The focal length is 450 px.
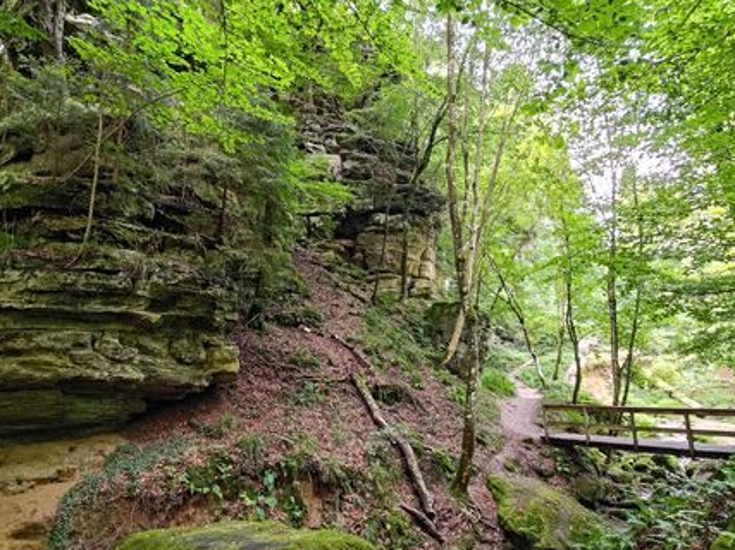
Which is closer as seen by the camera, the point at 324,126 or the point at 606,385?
the point at 324,126

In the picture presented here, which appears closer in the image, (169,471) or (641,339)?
(169,471)

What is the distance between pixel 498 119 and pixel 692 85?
816cm

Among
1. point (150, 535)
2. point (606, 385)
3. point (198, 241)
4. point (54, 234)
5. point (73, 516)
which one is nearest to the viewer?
point (150, 535)

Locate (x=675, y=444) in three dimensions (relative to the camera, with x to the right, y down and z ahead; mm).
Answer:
(7522, 4152, 11327)

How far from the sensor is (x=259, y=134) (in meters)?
8.57

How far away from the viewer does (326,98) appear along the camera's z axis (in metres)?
19.8

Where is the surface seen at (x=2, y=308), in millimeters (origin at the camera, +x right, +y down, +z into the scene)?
(-4892, 447, 5902)

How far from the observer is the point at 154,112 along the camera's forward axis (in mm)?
7368

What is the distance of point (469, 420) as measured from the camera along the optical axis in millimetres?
8461

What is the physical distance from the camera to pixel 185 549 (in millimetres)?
3386

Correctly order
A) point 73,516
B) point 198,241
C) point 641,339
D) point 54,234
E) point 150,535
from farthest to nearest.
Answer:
point 641,339 → point 198,241 → point 54,234 → point 73,516 → point 150,535

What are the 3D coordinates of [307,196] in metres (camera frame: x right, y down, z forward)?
(-1.55, -1.99, 11.51)

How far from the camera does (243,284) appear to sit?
8.97 metres

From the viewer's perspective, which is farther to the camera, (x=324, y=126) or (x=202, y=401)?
(x=324, y=126)

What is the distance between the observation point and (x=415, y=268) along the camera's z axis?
17.3 meters

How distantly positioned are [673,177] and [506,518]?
28.1ft

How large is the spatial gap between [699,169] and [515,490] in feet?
25.4

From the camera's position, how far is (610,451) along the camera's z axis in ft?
45.3

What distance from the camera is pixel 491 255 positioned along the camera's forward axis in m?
19.1

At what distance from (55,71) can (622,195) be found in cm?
1491

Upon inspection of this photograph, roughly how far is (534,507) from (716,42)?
7.37 metres

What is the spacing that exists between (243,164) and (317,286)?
6.06m
